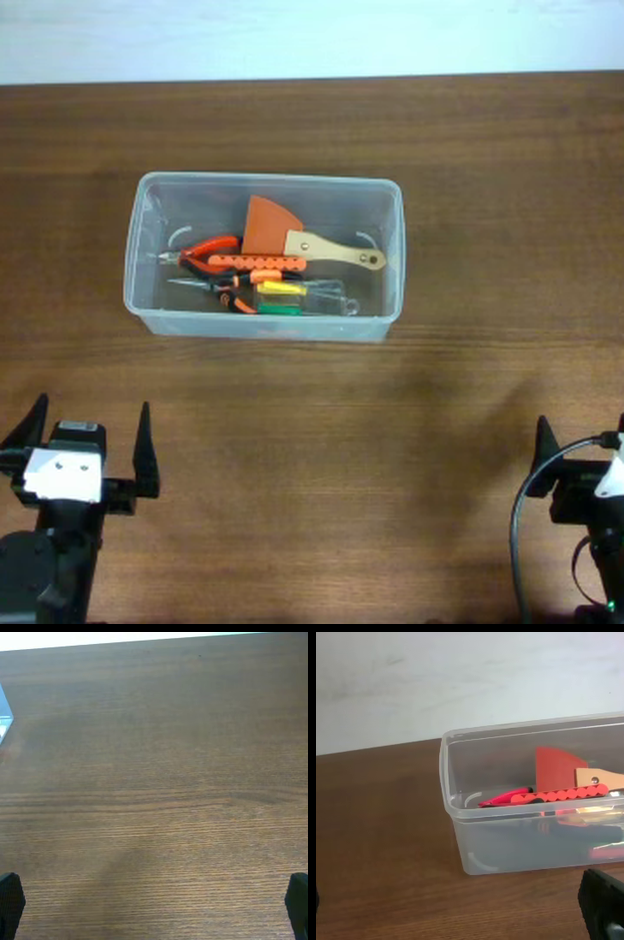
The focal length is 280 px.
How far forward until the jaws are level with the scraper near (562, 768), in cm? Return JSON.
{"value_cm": 28}
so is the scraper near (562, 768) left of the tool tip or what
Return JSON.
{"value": false}
